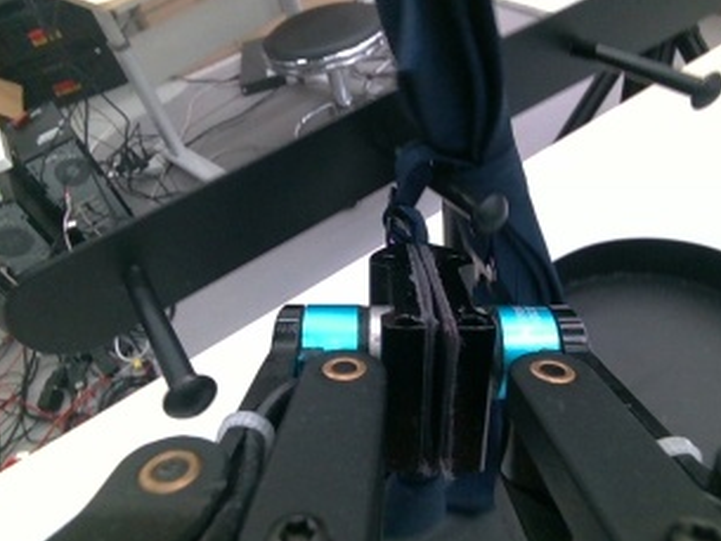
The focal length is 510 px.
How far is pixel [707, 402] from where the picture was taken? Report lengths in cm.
about 24.5 centimetres
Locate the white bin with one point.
I can't tell, because I don't see any white bin.
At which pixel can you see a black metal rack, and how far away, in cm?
[221, 235], 12.0 centimetres
